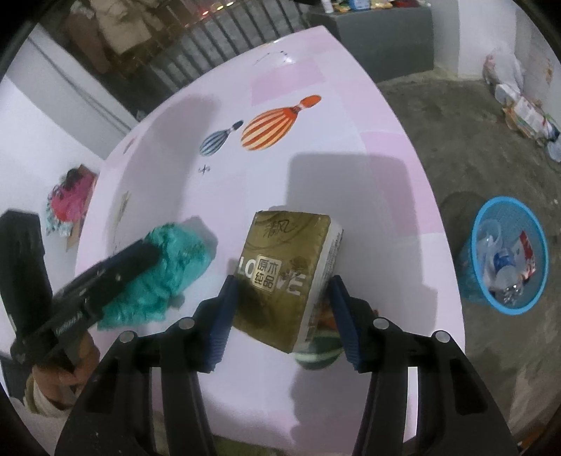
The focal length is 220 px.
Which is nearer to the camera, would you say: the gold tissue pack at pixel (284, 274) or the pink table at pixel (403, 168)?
gold tissue pack
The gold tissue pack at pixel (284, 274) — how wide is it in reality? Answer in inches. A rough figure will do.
2
